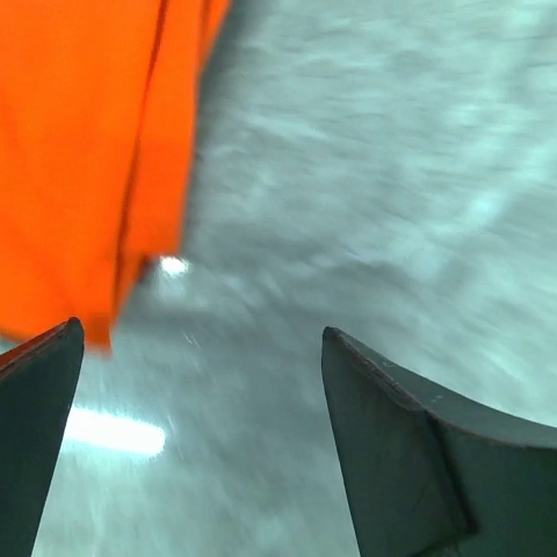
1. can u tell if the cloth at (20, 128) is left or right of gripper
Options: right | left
left
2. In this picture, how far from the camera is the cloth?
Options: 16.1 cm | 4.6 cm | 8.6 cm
16.1 cm
